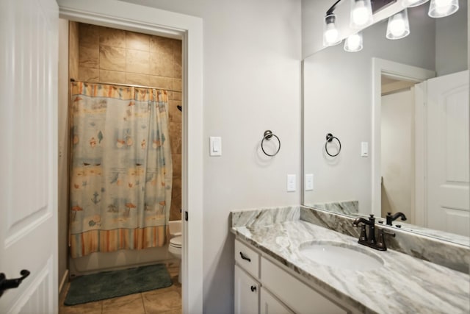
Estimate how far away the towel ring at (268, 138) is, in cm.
172.7
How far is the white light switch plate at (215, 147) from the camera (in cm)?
157.9
